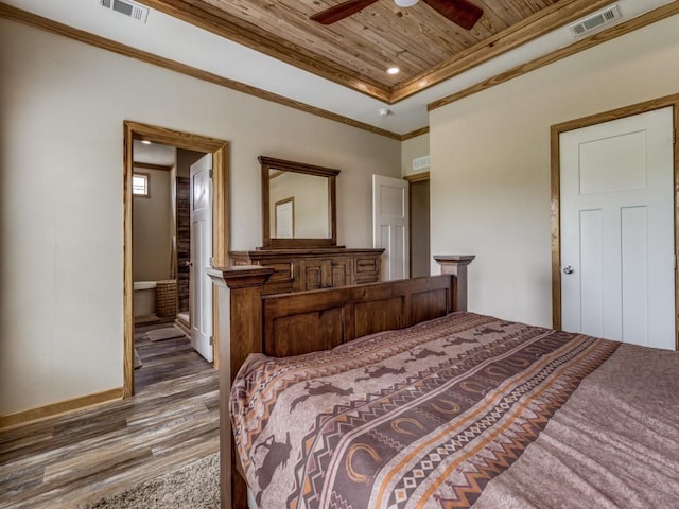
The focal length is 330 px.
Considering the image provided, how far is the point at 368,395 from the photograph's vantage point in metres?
1.04

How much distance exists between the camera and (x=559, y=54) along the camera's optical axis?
8.96 ft

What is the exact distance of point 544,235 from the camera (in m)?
2.86

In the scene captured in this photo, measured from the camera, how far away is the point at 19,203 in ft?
7.11

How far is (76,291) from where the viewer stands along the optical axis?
2.36 m

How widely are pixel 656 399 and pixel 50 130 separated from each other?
11.5 feet

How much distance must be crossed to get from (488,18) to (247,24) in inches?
73.1

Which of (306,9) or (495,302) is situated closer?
(306,9)

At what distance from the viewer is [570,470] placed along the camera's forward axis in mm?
685

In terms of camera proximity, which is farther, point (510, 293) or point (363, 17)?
point (510, 293)

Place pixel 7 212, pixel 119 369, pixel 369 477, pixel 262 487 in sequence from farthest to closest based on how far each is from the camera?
1. pixel 119 369
2. pixel 7 212
3. pixel 262 487
4. pixel 369 477

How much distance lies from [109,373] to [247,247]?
151cm

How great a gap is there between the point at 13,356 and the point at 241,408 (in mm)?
2043

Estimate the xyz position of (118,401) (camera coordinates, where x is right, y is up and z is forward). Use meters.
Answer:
(-1.68, -1.12, 2.48)

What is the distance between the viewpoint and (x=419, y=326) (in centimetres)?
188

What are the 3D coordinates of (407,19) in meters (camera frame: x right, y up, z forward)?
(0.52, 1.79, 2.49)

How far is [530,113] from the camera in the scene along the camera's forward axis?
116 inches

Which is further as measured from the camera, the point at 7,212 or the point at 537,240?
the point at 537,240

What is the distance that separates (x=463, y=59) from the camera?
297 cm

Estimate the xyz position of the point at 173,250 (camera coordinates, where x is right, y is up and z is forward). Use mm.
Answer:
(-3157, 71, 6195)

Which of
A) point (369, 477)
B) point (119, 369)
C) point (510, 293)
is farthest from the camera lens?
point (510, 293)

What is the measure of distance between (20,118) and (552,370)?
3363 millimetres

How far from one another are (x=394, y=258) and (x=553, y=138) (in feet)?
7.27
